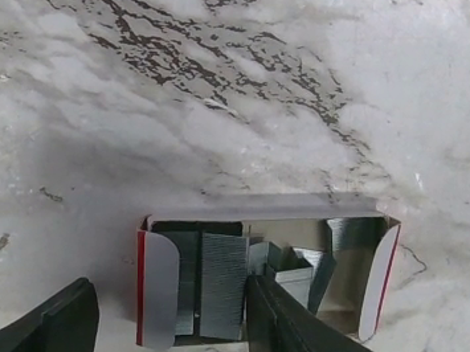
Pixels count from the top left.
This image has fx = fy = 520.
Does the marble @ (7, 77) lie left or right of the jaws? Left
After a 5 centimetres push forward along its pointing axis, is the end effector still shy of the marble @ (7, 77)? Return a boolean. False
